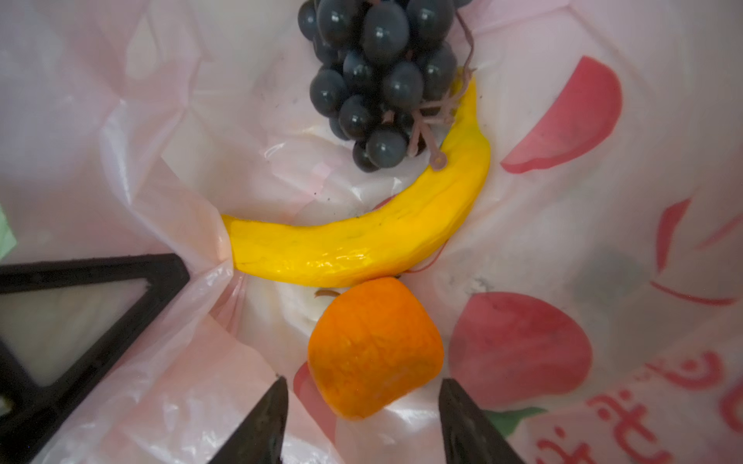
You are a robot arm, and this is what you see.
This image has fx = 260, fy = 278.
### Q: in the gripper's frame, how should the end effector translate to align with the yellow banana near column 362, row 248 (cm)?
right: 0.1 and up: 3.5

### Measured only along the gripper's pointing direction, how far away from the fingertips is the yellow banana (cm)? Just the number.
3.9

